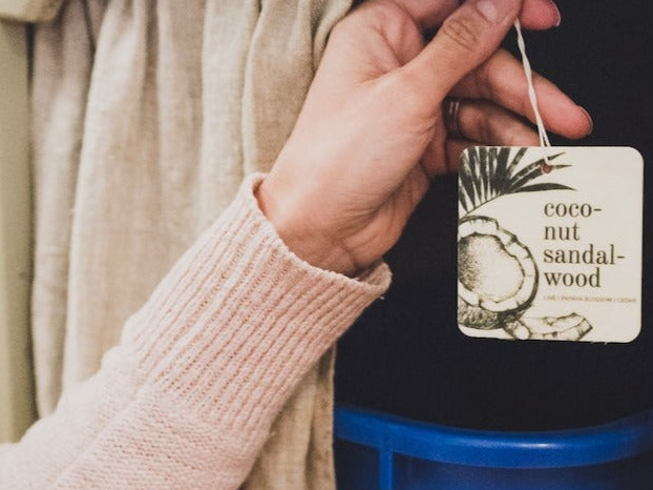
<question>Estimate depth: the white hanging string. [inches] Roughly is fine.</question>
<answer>27</answer>
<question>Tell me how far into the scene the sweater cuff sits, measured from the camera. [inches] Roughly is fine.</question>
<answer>27</answer>
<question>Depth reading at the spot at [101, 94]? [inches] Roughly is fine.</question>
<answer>30</answer>
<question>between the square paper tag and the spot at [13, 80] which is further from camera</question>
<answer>spot at [13, 80]</answer>
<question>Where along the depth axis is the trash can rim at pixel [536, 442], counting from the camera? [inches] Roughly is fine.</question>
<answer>27</answer>
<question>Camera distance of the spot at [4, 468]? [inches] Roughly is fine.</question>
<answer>29</answer>
